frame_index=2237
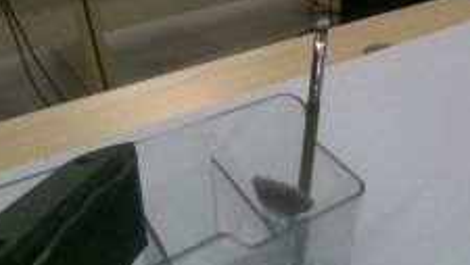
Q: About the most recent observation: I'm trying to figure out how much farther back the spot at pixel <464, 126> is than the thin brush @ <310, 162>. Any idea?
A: Around 145 millimeters
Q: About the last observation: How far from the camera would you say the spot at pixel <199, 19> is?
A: Around 2071 millimeters
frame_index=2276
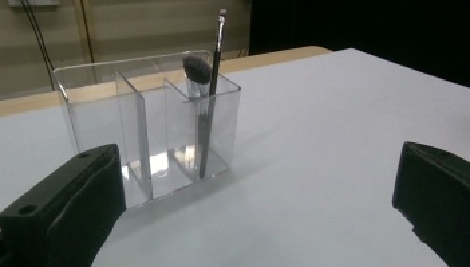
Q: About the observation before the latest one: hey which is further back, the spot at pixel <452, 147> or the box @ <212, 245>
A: The spot at pixel <452, 147>
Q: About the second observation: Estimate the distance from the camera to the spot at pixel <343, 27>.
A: Around 1257 millimeters
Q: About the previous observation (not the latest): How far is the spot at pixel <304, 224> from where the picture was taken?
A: Around 167 millimeters
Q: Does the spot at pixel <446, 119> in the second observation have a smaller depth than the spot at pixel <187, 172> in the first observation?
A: No
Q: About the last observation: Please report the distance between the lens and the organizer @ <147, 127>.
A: Around 200 millimeters
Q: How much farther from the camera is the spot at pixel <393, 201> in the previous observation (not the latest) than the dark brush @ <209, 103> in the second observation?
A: 66 millimeters
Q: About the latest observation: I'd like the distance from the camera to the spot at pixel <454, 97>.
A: Around 490 millimeters
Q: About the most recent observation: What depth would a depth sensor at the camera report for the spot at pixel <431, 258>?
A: Around 219 millimeters
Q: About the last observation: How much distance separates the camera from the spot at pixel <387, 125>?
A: Around 389 millimeters
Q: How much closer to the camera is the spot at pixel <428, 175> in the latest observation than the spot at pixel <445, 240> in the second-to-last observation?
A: 179 millimeters
